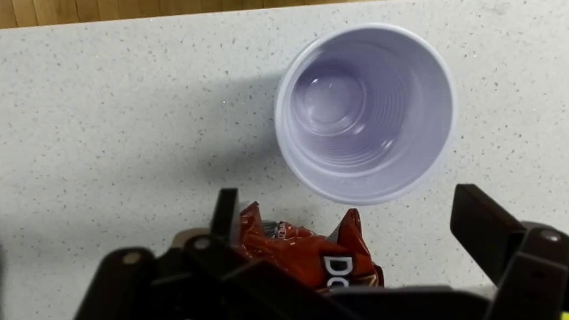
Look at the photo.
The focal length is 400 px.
Could you estimate how far the crumpled red foil snack bag at column 295, row 254 is from the camera? No need to be exact. Reply in plain English.
The camera is 12 inches from the crumpled red foil snack bag at column 295, row 254.
I'm checking: the point at column 43, row 70 further than 9.5 inches from the camera? (Y/N)
Y
Estimate the distance from the camera to the point at column 409, row 277. No need to be exact. Reply in plain English.
About 15 inches from the camera.
Say which is nearer to the lens: the point at column 161, row 264 or the point at column 238, row 93. Reply in plain English.
The point at column 161, row 264 sits closer.
How much is the distance from the crumpled red foil snack bag at column 295, row 254 to the point at column 238, row 93? No need to be exact. Reply in plain English.
About 6 inches, straight-line.
Looking at this photo, what's the depth of the point at column 499, row 157? No need to be exact. Reply in plain English.
Its depth is about 14 inches.
In this picture, how far from the camera is the point at column 30, row 303? No need to be exact. Reply in plain English.
It's roughly 14 inches from the lens.
